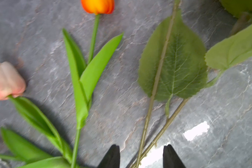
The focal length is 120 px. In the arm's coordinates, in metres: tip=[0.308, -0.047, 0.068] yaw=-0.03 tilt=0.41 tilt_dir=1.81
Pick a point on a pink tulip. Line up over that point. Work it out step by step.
Pink tulip: pixel (3, 81)
Spot straight below the gripper: (145, 127)
Error right in the image ≈ -0.167 m
Error up in the image ≈ 0.047 m
Image right, in the arm's axes = (cos(yaw), sin(yaw)) = (cos(-0.03), sin(-0.03)) = (1.000, -0.030)
Image up, in the arm's axes = (-sin(yaw), cos(yaw)) = (0.030, 1.000)
Move = error right × image right + error up × image up = -0.167 × (1.000, -0.030) + 0.047 × (0.030, 1.000) = (-0.166, 0.052) m
Target = tip + move = (0.308, -0.047) + (-0.166, 0.052) = (0.142, 0.005) m
Length of the move = √((-0.166)² + 0.052²) = 0.174 m
Lined up already (within 0.02 m)? 0.174 ≥ 0.02, so no
